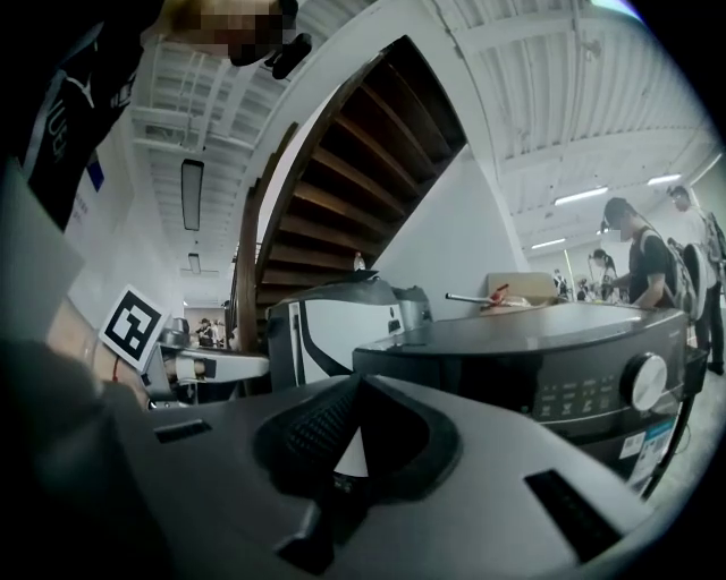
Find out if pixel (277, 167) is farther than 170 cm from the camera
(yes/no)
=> no
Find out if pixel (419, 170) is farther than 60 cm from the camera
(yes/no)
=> yes
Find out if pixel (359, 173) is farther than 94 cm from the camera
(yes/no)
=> yes
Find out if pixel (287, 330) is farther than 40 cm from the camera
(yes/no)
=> yes
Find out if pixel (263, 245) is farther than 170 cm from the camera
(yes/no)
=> no
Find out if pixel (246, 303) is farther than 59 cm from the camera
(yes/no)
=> yes
